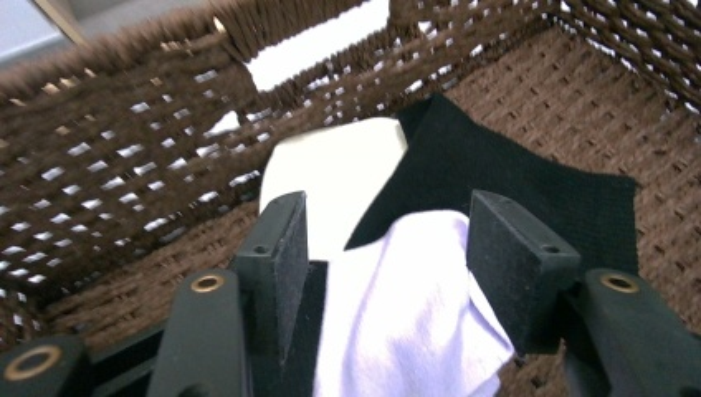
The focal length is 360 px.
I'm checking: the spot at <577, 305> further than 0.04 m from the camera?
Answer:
yes
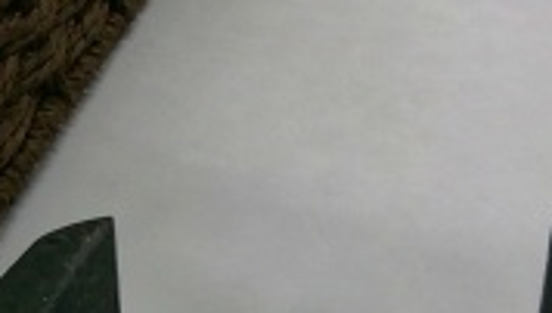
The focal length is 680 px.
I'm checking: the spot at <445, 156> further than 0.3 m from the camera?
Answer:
no
